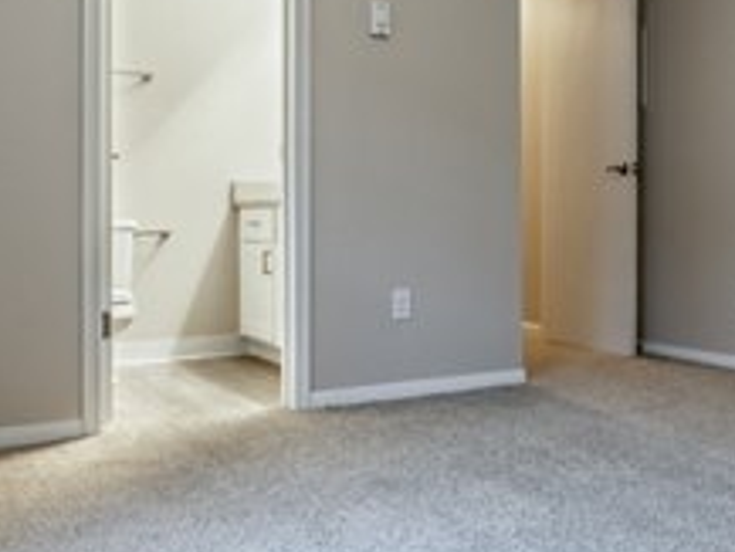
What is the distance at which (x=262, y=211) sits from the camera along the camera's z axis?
4.86 m

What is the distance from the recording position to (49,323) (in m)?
3.26

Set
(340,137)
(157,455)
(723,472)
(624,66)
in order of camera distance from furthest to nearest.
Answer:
(624,66) > (340,137) > (157,455) > (723,472)

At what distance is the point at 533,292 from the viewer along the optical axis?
5758mm

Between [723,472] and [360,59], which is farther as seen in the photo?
[360,59]

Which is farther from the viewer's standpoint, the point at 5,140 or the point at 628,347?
the point at 628,347

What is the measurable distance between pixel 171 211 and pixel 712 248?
2690mm

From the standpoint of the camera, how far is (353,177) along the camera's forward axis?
12.0ft

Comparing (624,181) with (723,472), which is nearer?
(723,472)

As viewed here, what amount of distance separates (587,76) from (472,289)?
5.55 feet

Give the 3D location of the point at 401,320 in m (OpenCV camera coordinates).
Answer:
(0.15, 0.17, 3.76)

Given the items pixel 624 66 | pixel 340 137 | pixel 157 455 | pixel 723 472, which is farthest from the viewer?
pixel 624 66

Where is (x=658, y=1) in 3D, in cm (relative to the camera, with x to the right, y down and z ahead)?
(144, -136, 452)

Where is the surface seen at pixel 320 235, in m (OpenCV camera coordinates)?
(-0.14, -0.15, 3.61)

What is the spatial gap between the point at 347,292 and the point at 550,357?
1394 millimetres

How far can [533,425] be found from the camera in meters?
3.17

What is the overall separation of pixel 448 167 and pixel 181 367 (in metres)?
1.77

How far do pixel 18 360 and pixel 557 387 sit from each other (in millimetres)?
1887

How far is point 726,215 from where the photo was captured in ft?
13.6

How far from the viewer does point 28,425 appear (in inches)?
128

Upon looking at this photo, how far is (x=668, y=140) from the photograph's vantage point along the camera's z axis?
14.8ft

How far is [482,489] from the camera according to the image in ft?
8.10

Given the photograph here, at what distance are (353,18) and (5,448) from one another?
6.00 feet
